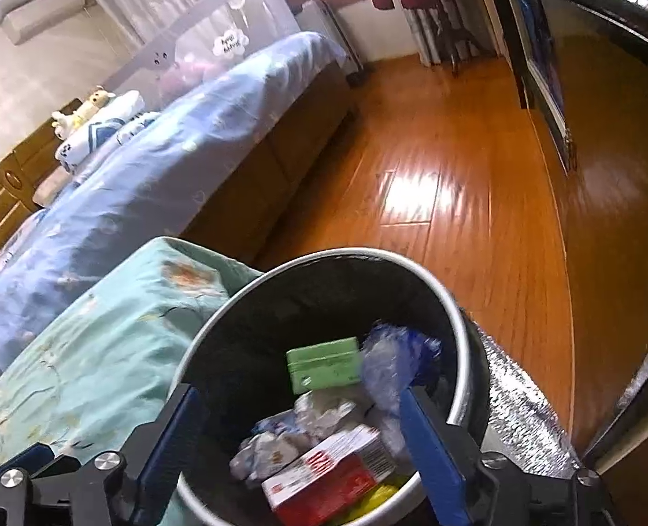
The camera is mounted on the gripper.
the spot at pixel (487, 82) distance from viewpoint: 149 cm.
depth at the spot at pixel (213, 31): 162 cm.
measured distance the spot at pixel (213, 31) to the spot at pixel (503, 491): 215 cm.
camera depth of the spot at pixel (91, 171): 149 cm.
